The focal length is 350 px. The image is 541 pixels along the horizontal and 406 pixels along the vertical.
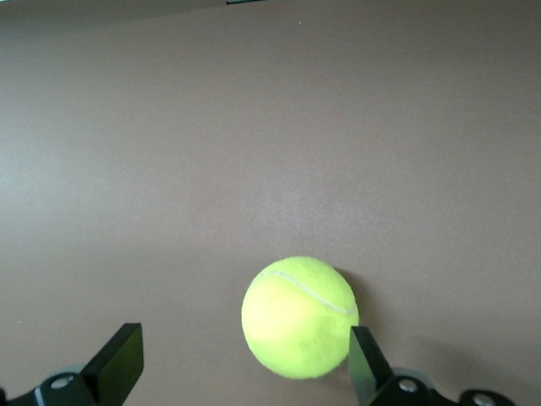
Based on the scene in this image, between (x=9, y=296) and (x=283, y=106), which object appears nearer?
(x=283, y=106)

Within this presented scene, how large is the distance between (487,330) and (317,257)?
0.103 metres

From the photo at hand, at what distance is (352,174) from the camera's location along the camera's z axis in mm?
232

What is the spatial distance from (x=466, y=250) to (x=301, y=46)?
0.182 meters

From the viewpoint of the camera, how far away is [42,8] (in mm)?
406

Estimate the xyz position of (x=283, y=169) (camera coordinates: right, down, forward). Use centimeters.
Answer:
(0.9, -2.4, 25.2)

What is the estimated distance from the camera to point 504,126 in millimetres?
203

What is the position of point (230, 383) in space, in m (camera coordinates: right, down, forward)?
(-0.027, 0.123, 0.238)

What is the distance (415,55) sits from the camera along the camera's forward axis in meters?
0.230

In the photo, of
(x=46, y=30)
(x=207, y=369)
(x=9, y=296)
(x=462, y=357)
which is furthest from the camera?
(x=46, y=30)

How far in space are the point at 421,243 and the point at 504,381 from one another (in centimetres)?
8.2

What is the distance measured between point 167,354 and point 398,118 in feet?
0.765

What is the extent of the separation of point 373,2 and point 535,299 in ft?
0.704

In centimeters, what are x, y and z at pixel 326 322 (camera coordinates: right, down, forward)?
(2.9, 6.2, 18.2)

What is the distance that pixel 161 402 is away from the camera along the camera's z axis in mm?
254

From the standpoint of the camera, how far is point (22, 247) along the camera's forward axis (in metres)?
0.344

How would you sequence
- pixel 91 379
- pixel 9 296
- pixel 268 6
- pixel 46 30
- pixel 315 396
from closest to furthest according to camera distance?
pixel 91 379, pixel 315 396, pixel 268 6, pixel 9 296, pixel 46 30

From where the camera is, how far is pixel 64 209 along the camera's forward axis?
0.331 meters

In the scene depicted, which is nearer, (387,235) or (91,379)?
(91,379)

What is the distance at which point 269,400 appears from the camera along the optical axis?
0.742ft

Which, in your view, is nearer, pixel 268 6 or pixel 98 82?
pixel 268 6

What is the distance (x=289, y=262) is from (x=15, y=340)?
29.0 centimetres

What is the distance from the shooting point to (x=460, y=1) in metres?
0.225
